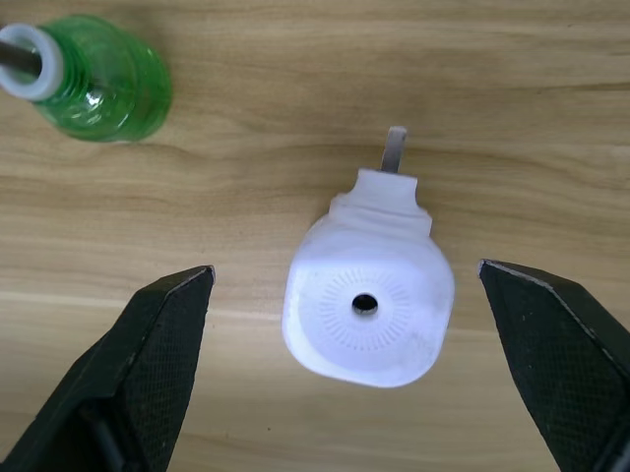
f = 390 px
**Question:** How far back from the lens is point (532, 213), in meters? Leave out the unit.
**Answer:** 0.153

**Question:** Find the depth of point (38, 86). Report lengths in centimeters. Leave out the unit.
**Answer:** 11.0

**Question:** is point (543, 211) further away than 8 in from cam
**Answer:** No

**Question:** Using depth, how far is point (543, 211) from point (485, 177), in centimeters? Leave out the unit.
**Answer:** 2.8

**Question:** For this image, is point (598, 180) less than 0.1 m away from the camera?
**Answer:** No

